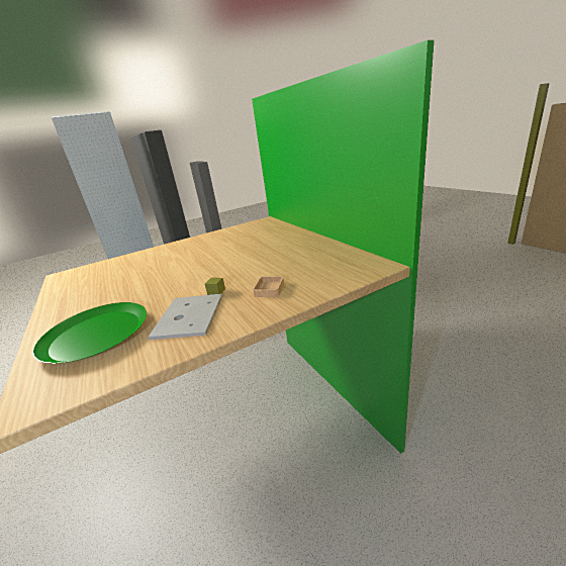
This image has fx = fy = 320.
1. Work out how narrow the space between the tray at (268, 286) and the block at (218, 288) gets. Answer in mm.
93 millimetres
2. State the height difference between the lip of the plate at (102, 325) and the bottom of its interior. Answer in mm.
16 millimetres
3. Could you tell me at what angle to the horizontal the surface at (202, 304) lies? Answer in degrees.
0°
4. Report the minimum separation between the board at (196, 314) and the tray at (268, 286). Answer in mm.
86 millimetres
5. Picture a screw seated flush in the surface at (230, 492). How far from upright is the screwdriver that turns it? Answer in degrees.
0°
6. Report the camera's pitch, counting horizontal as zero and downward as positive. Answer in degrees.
26°
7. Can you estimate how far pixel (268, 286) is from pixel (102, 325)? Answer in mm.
426 millimetres
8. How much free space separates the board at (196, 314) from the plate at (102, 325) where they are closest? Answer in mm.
29 millimetres
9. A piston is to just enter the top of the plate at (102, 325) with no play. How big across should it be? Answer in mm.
240 millimetres
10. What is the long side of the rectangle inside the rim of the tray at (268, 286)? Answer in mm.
73 millimetres
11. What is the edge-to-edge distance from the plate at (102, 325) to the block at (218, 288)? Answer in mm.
159 millimetres
